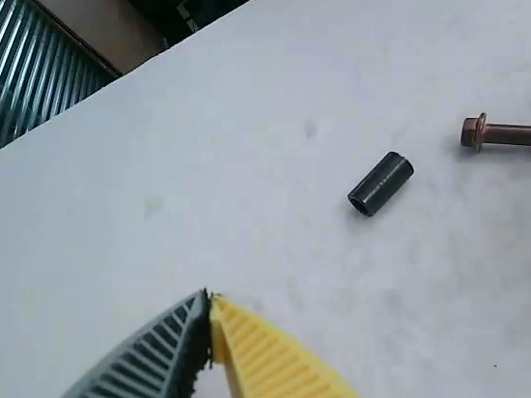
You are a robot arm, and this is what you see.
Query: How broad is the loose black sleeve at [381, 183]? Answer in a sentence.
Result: In reality, the loose black sleeve at [381, 183] is 0.7 inches wide.
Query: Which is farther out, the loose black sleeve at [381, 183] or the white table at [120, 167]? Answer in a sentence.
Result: Between the white table at [120, 167] and the loose black sleeve at [381, 183], the one that lies farther from the camera is the white table.
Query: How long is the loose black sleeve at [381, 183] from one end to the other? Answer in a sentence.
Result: The longest visible dimension of the loose black sleeve at [381, 183] is 1.5 inches.
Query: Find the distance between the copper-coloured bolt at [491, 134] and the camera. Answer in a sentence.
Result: The camera sees the copper-coloured bolt at [491, 134] at a depth of 9.4 inches.
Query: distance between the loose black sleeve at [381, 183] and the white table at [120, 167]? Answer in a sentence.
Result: Going straight from the loose black sleeve at [381, 183] to the white table at [120, 167] covers 11.0 inches.
